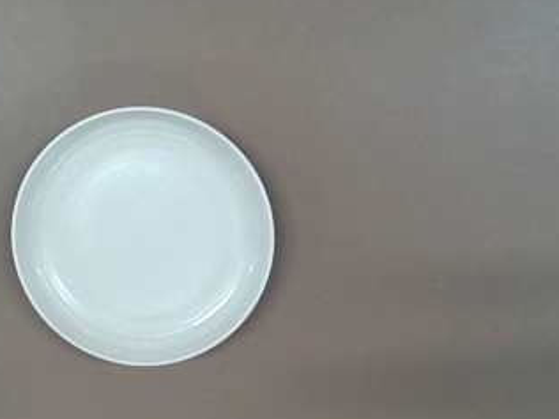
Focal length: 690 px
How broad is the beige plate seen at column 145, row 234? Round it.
20 centimetres.
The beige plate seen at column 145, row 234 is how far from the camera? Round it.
54 centimetres.
